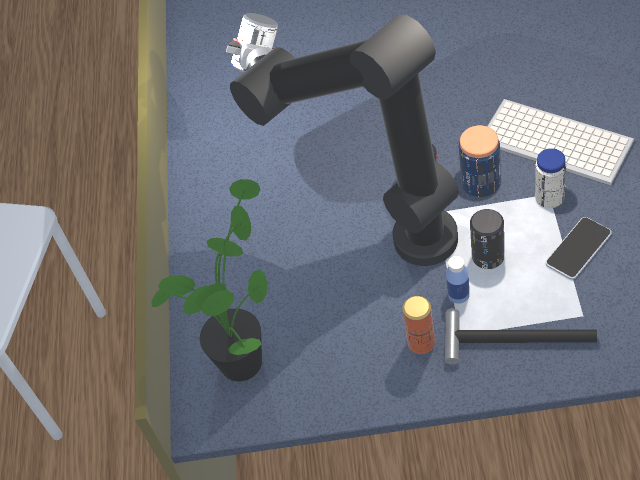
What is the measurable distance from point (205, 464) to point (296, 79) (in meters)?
0.916

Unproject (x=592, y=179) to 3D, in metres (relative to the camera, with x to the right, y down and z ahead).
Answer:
(0.572, -0.127, 2.420)

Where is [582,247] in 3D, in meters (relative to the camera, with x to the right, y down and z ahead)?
(0.527, 0.015, 2.316)

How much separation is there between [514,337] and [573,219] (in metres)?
0.321

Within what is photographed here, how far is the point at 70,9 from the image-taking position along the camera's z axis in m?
4.016

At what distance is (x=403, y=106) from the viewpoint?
79.96 inches

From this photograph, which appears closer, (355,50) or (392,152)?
(355,50)

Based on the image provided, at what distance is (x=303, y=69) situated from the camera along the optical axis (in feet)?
6.770

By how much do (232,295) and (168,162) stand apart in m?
0.717

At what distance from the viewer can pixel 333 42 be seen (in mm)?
2769

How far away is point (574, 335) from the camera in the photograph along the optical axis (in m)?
2.184

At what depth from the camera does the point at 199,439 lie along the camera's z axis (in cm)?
219.4

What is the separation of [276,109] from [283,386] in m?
0.536

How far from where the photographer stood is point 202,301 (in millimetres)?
2014

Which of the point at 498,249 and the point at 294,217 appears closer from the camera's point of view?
the point at 498,249

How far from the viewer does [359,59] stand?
196.6cm

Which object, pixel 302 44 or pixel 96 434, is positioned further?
pixel 96 434
